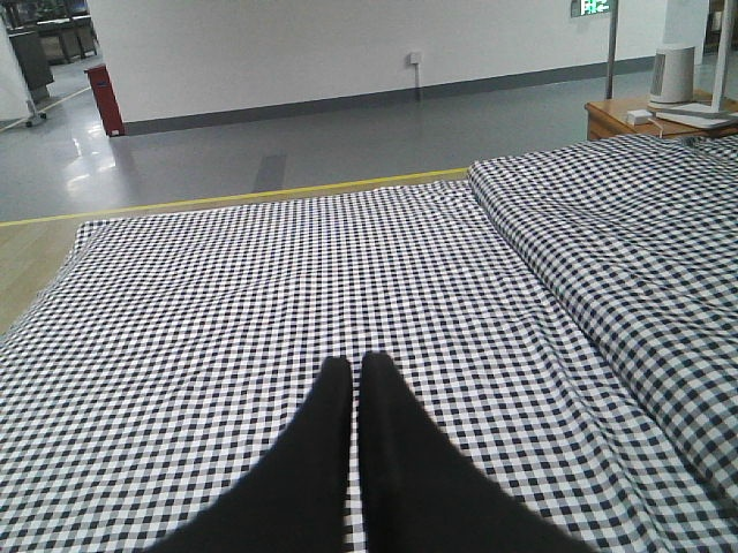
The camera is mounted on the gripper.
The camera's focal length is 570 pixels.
* **camera depth of the point at (371, 47):** 4.452 meters
* **the black-and-white checked bed at (231, 289) depth from viewpoint:** 1.104 meters
* **less depth (the point at (50, 439) vs the wooden nightstand at (617, 115)):** the point at (50, 439)
